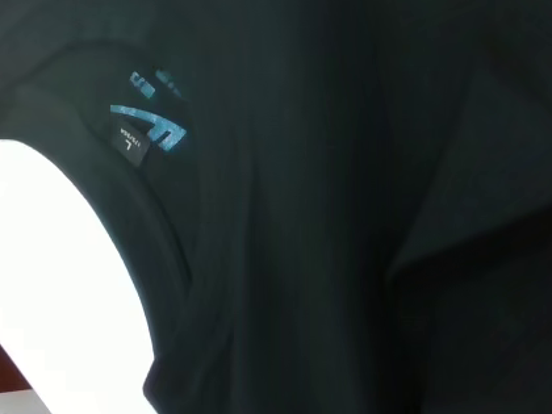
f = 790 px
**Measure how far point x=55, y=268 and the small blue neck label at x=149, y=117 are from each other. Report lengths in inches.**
Approximately 3.0 in

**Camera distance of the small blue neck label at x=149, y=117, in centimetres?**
Approximately 29.7 cm

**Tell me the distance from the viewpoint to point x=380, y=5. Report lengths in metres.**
Approximately 0.257 m

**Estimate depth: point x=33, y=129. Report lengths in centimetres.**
Approximately 33.0 cm

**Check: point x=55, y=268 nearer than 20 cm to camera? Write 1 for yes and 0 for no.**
0

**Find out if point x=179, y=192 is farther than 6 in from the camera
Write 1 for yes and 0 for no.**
1

